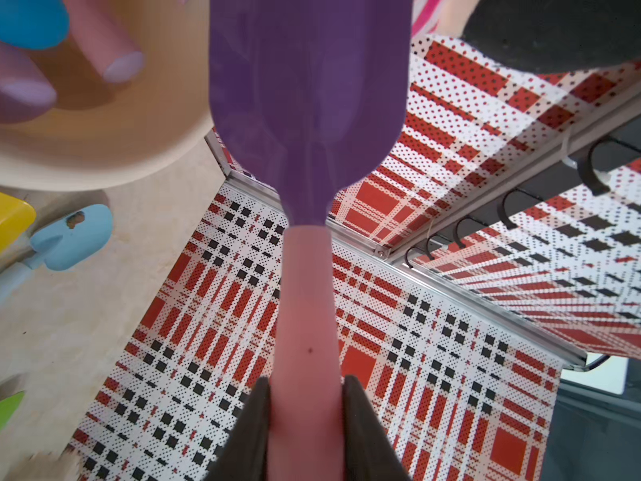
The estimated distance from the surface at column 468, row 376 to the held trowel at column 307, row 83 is 759 mm.
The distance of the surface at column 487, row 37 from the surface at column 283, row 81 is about 96 mm.
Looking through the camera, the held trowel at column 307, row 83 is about 90 mm away.
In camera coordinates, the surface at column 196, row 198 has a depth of 561 mm.
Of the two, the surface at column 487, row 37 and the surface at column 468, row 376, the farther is the surface at column 468, row 376.
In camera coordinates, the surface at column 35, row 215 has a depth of 247 mm.
